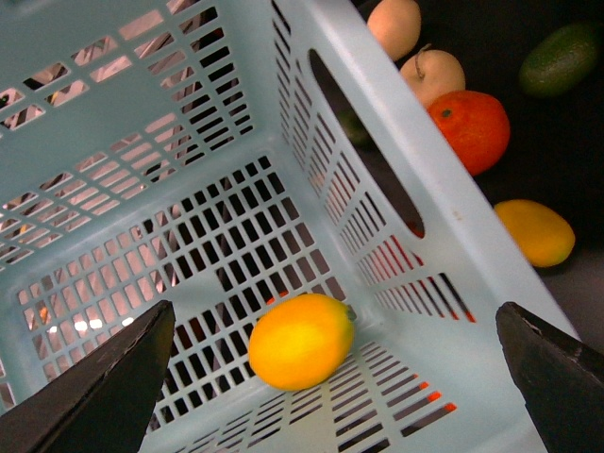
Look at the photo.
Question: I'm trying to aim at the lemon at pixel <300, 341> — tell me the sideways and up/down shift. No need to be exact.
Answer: Left: 1 centimetre, down: 13 centimetres.

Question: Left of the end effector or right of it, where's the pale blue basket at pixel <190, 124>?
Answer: Left.

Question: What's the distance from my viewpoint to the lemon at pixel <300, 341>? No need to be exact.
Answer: About 27 centimetres.

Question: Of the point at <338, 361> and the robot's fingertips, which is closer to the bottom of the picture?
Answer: The point at <338, 361> is closer to the bottom edge than the robot's fingertips.

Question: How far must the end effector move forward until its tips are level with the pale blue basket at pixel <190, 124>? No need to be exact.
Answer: About 22 centimetres.

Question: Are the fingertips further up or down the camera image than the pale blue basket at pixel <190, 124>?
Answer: The fingertips are further down in the camera image.

